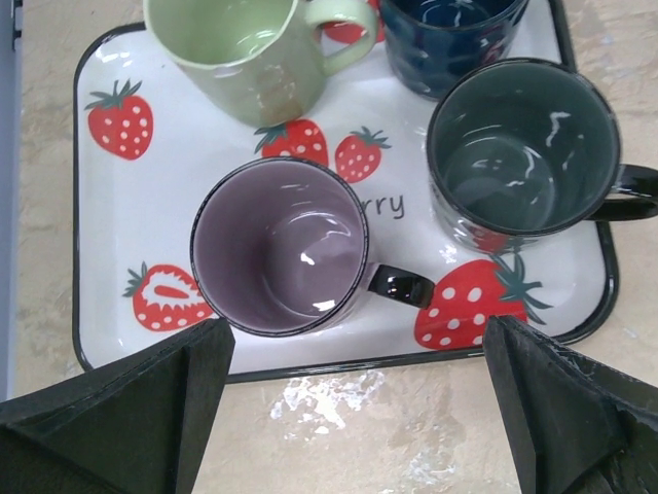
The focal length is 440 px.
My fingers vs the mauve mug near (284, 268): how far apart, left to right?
left 5.7 cm
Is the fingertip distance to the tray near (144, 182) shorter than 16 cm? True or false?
false
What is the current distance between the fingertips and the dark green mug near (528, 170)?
19.0 cm
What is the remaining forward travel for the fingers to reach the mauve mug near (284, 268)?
10.8 cm
